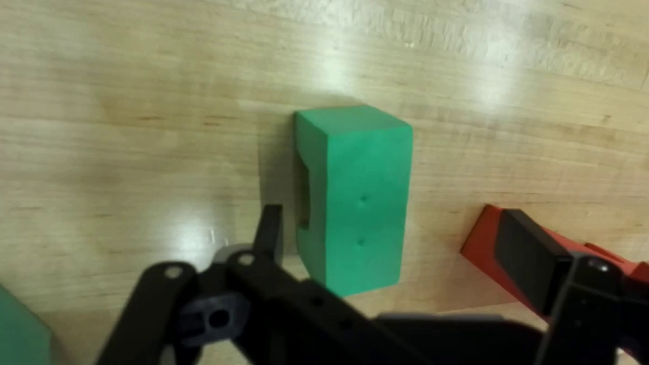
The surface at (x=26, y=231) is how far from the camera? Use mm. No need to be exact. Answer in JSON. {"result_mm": 150}
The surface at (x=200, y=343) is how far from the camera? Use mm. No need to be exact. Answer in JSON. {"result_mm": 112}
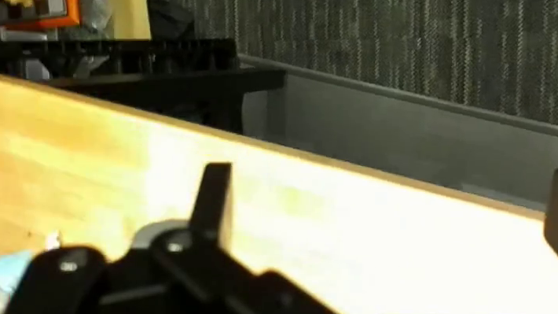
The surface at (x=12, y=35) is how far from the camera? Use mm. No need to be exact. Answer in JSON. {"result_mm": 1436}
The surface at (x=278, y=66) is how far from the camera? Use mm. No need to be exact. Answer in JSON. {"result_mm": 1632}
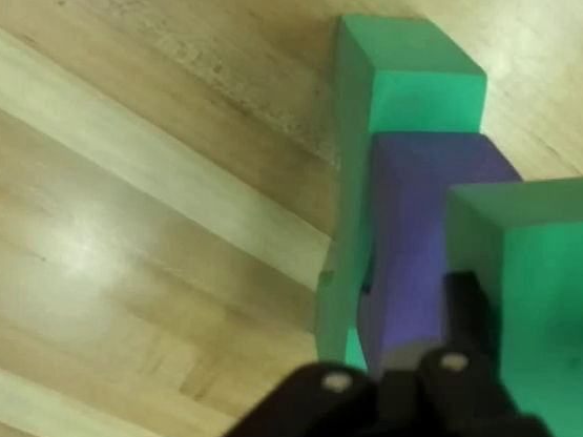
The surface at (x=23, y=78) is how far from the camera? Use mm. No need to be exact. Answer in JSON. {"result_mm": 306}
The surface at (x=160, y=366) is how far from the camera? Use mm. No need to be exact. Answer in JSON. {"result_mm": 370}
